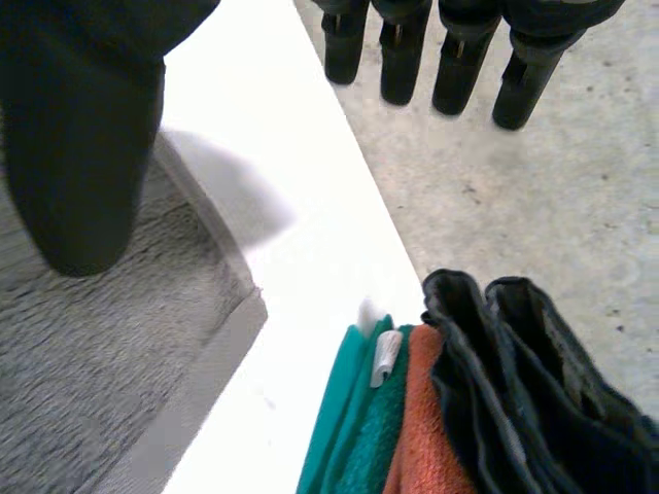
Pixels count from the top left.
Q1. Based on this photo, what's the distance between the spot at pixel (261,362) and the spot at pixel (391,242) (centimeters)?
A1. 33.6 cm

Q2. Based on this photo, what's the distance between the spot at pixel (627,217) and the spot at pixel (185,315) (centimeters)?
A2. 50.6 cm

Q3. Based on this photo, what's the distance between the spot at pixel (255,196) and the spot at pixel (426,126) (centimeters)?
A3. 32.6 cm

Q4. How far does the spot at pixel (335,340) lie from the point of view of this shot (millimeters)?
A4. 275 mm

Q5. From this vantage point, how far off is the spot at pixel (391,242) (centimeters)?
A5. 51.0 cm

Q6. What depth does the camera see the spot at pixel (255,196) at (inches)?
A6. 10.0 in

